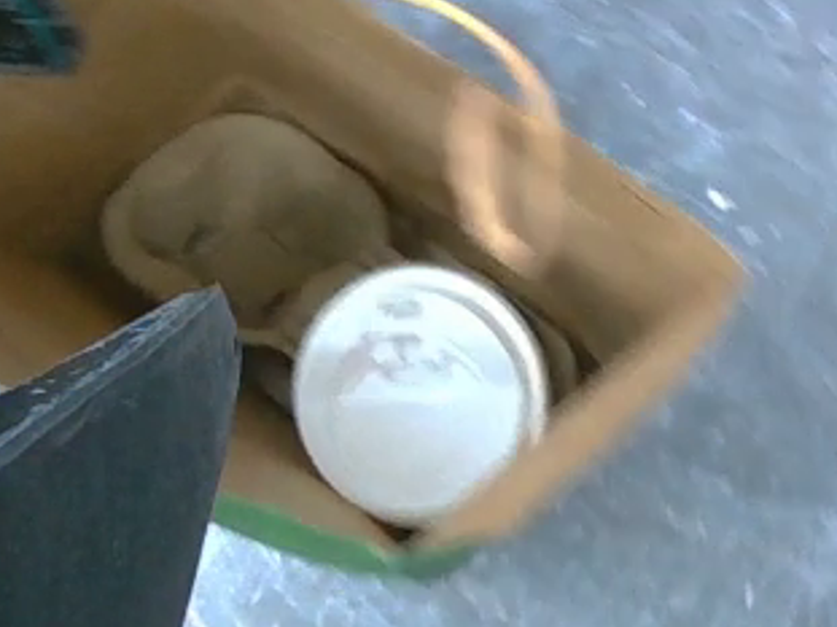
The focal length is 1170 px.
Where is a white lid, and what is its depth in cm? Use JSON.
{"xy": [418, 353], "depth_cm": 39.9}
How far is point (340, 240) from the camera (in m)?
0.510
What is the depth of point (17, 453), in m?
0.091
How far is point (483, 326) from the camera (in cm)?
40.1
